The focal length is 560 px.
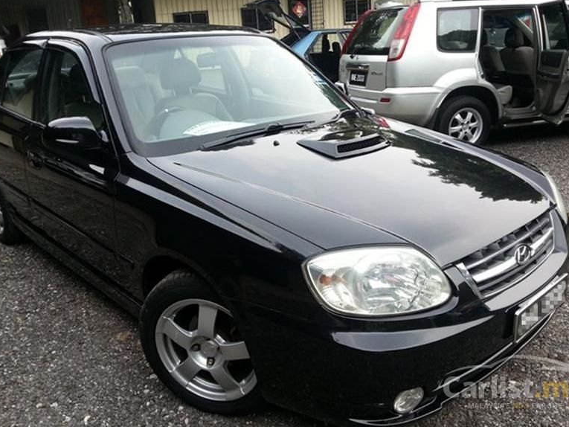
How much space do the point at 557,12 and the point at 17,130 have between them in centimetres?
609

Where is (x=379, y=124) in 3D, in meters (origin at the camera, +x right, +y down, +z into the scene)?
(0.56, -0.53, 3.31)

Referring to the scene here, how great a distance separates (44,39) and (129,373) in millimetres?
2197

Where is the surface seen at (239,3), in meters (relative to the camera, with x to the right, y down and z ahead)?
(-1.63, -7.53, 19.98)

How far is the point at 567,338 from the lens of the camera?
2.85 metres

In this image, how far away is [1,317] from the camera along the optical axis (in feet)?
10.9

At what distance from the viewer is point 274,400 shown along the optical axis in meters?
2.11

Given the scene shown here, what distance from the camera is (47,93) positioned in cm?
333

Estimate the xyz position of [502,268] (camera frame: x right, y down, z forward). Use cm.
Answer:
(81, 20, 209)

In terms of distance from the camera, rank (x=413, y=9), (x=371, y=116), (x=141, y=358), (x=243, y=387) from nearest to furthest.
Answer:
(x=243, y=387) → (x=141, y=358) → (x=371, y=116) → (x=413, y=9)

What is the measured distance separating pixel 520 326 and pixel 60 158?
7.94 ft

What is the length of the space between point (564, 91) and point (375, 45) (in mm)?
2150

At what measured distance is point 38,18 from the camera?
20327mm

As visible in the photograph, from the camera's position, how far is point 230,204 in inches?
85.5

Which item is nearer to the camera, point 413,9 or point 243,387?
point 243,387

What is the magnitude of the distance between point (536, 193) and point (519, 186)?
82mm

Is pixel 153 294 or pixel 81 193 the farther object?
pixel 81 193

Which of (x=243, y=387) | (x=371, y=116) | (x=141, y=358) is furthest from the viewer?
(x=371, y=116)

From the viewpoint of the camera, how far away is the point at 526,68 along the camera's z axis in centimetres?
694

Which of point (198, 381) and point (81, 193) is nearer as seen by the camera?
point (198, 381)

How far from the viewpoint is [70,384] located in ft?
8.75

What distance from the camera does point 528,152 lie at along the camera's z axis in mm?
6614

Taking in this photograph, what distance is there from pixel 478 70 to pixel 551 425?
4.94m
